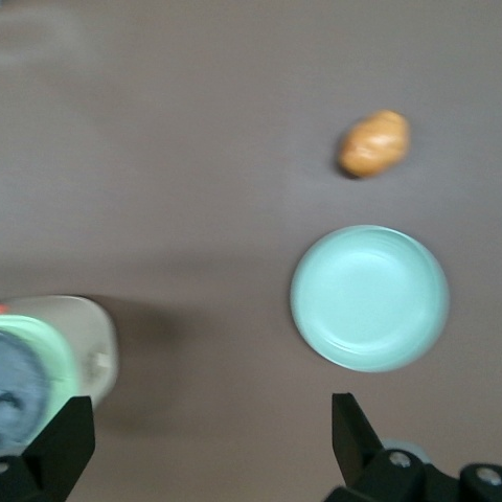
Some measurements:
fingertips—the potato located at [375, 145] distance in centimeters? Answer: About 42.8 cm from the potato located at [375, 145].
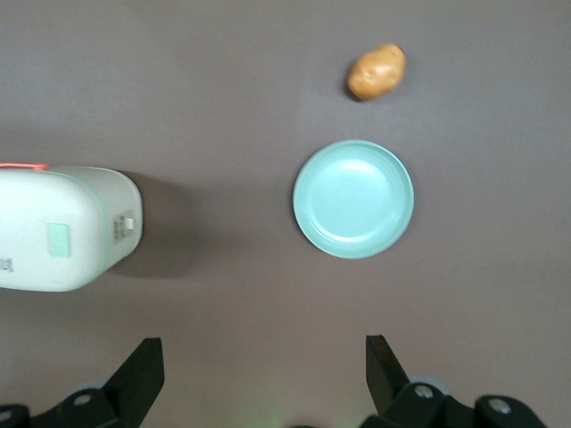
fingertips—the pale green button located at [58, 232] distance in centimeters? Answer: About 39.8 cm from the pale green button located at [58, 232].
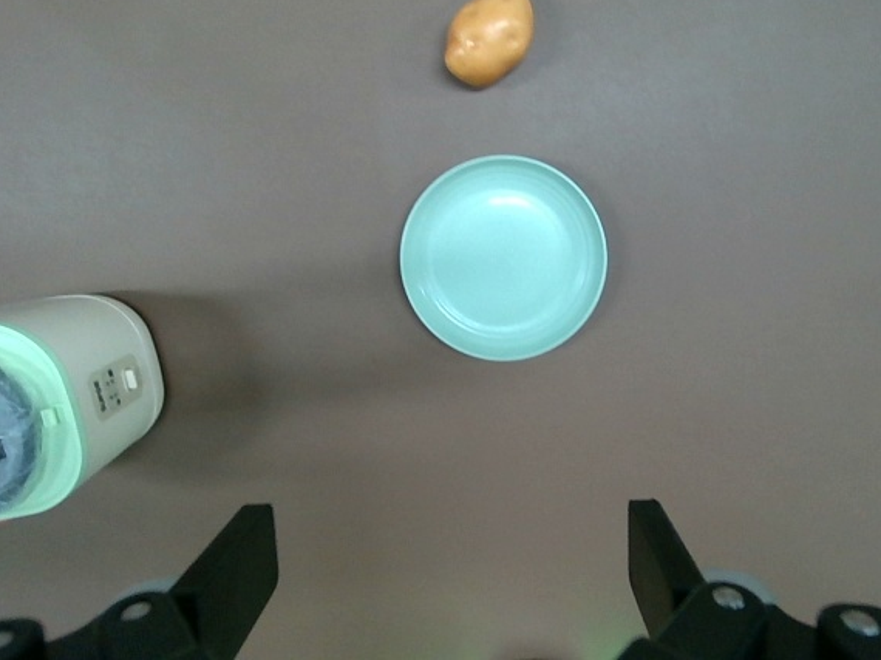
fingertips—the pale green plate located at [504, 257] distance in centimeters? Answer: About 44.1 cm from the pale green plate located at [504, 257].
